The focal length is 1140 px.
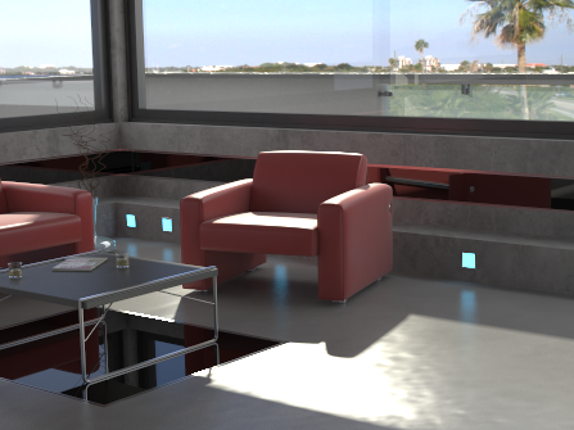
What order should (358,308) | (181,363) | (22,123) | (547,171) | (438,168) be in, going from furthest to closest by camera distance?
(22,123) > (438,168) > (547,171) > (358,308) > (181,363)

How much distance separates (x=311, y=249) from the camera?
717cm

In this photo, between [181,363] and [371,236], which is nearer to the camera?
[181,363]

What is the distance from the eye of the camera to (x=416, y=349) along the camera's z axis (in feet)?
20.4

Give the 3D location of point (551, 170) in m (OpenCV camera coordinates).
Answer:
(1.81, -0.31, 7.87)

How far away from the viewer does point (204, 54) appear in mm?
9908

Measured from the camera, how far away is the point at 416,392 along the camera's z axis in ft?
17.9

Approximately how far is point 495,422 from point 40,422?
203cm

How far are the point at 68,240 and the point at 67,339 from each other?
1369mm

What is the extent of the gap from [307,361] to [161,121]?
184 inches

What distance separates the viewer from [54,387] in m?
5.63

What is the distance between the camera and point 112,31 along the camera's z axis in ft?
33.8

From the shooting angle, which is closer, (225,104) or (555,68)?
(555,68)

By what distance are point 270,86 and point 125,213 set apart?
5.64ft

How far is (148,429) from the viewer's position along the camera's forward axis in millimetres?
4987

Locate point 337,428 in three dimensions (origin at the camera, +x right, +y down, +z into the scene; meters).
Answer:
(0.22, 0.93, 4.97)

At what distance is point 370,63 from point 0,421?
473 centimetres

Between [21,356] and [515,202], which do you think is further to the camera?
[515,202]

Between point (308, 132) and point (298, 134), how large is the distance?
104mm

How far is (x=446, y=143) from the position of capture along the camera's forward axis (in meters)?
8.34

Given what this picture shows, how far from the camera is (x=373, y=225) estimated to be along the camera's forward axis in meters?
7.63

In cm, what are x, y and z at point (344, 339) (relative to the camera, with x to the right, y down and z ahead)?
(33, 71, 645)

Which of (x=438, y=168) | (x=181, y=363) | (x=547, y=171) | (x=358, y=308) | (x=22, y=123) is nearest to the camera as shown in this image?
(x=181, y=363)
